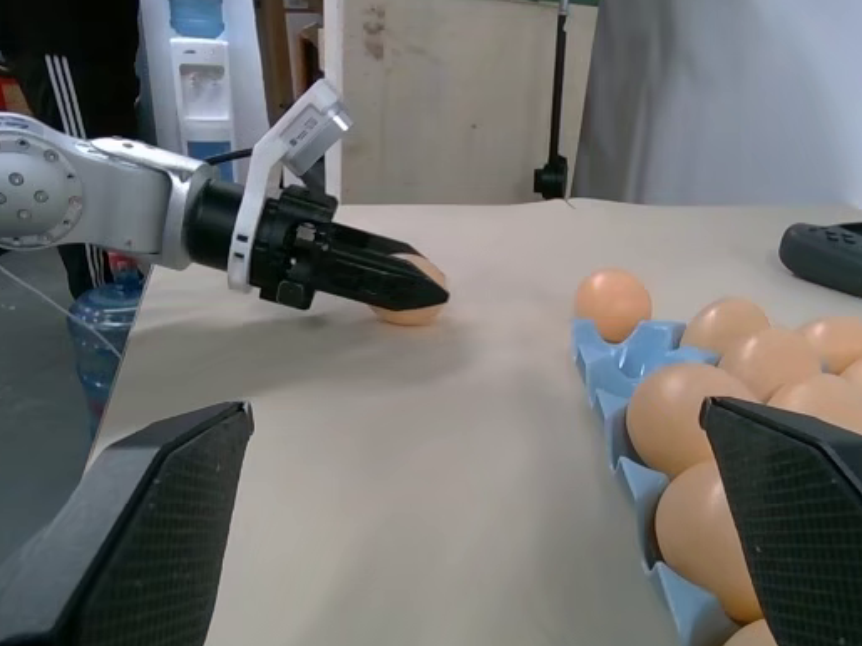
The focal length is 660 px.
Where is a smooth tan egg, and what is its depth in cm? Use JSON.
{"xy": [667, 435], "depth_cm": 21.3}
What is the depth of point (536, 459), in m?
0.27
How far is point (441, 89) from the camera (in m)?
1.07
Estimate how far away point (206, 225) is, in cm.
34.9
